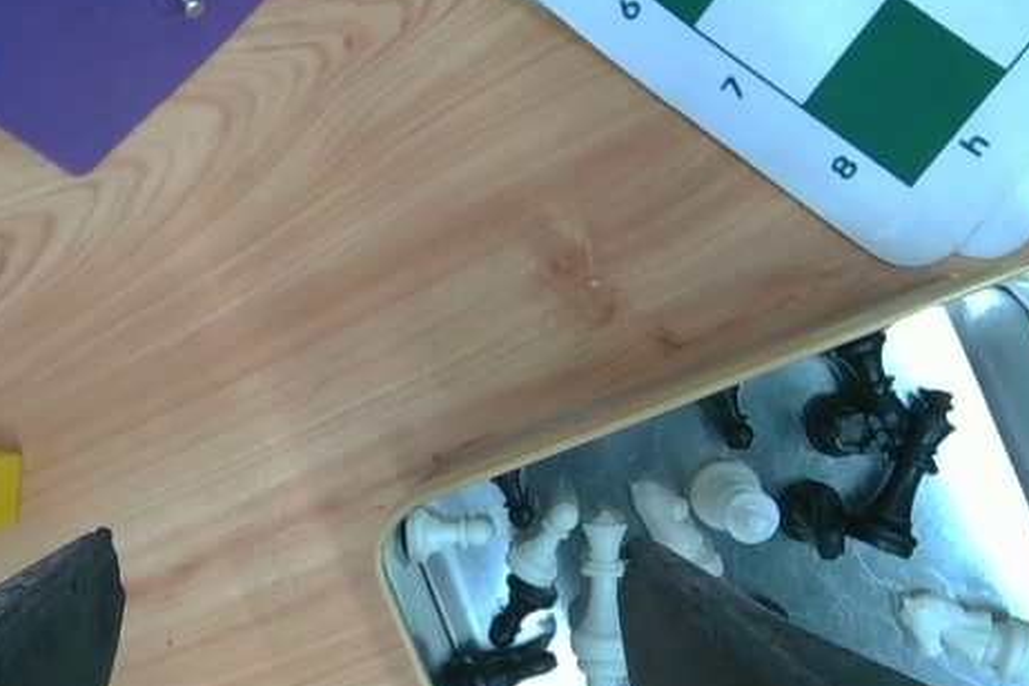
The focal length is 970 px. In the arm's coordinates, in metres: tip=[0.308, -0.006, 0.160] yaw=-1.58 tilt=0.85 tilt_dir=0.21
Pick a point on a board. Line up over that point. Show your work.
Board: at (907, 45)
Spot straight below the gripper: (458, 489)
Offset right in the picture ≈ 0.113 m
Offset up in the picture ≈ 0.119 m
Picture right, in the arm's axes = (cos(yaw), sin(yaw)) = (cos(-1.58), sin(-1.58)) = (-0.009, -1.000)
Picture up, in the arm's axes = (-sin(yaw), cos(yaw)) = (1.000, -0.009)
Move = offset right · picture right + offset up · picture up = 0.113 · (-0.009, -1.000) + 0.119 · (1.000, -0.009) = (0.118, -0.114) m
Goal = tip + move = (0.308, -0.006) + (0.118, -0.114) = (0.426, -0.120) m
Length of the move = √(0.118² + (-0.114)²) = 0.164 m
Lined up to begin with (within 0.02 m)? 0.164 ≥ 0.02, so no
